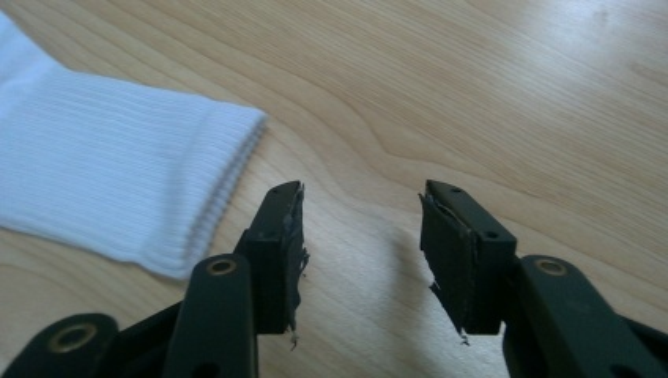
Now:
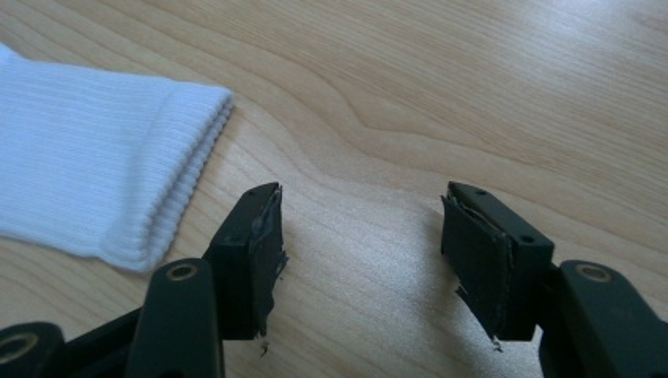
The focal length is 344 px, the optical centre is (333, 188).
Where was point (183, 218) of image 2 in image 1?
[217, 230]
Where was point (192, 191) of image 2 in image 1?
[226, 205]
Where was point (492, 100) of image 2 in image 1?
[503, 135]
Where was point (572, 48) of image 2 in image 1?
[576, 91]
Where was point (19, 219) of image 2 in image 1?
[63, 223]
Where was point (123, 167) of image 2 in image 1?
[163, 179]
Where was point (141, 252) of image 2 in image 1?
[181, 261]
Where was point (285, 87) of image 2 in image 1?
[314, 111]
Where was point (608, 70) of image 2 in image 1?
[608, 114]
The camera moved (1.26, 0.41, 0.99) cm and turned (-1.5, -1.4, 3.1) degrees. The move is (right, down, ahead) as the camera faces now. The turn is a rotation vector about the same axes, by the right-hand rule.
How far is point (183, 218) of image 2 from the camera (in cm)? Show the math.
In image 1: (217, 230)
Lens distortion: small
With the camera's turn undone = (217, 230) rotated by (1.5, 1.4, -3.1) degrees = (229, 227)
Disparity in x = 229 − 183 = 46 px
Pixels from centre = 229 − 333 = -104 px
Depth = (focal length × move right − pixels from centre × move ahead) / disparity = (344 × 1.26 − (-104) × 0.99) / 46 = (433.44 − (-102.96)) / 46 = 536.4 / 46 = 11.7 cm
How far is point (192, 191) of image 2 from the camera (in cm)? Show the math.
In image 1: (226, 205)
Lens distortion: small
With the camera's turn undone = (226, 205) rotated by (1.5, 1.4, -3.1) degrees = (236, 201)
Disparity in x = 236 − 192 = 44 px
Pixels from centre = 236 − 333 = -97 px
Depth = (focal length × move right − pixels from centre × move ahead) / disparity = (344 × 1.26 − (-97) × 0.99) / 44 = (433.44 − (-96.03)) / 44 = 529.47 / 44 = 12.0 cm
